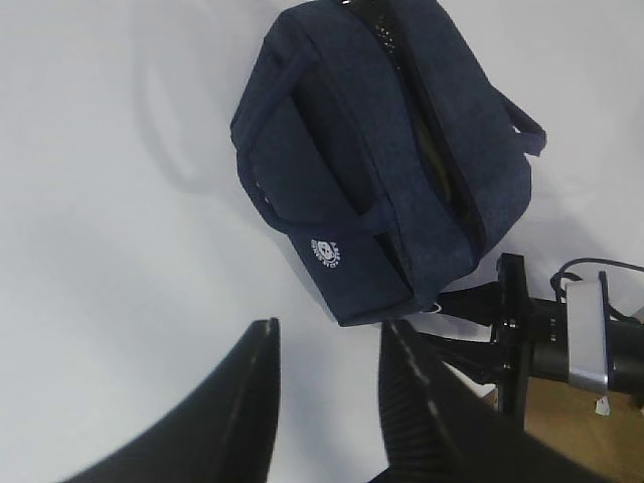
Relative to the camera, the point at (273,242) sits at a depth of forty-seven centimetres.
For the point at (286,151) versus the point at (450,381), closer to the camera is the point at (450,381).
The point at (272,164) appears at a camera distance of thirty-six centimetres.
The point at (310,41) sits thirty-one centimetres from the camera.
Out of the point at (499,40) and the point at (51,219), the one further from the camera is the point at (499,40).
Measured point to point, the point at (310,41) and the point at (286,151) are seven centimetres apart.
